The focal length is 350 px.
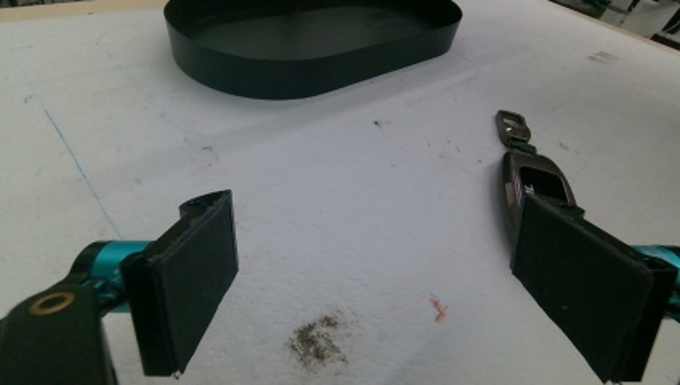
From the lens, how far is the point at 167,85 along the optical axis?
24.3 cm

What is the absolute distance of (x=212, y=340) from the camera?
132 mm

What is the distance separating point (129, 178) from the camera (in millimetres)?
180

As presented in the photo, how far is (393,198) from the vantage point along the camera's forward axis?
0.654ft

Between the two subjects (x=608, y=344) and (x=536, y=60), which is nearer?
(x=608, y=344)

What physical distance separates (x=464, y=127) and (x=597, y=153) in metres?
0.11

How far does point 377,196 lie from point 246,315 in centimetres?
9.5

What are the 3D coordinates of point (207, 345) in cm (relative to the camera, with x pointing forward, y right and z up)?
(13.1, -5.0, -5.8)

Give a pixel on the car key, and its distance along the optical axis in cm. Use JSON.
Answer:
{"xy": [530, 174], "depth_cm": 20.8}

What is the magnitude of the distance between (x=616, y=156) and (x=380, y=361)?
0.26 m

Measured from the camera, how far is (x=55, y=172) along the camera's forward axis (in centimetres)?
17.6

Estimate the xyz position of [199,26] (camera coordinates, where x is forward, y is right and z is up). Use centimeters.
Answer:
(30.3, -12.3, 14.6)

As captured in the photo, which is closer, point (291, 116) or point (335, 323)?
point (335, 323)

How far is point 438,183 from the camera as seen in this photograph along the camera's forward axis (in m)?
0.21

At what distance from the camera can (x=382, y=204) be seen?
7.66 inches

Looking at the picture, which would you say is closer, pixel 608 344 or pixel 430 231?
pixel 608 344

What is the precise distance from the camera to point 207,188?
184mm

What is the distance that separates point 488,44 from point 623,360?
0.40 m
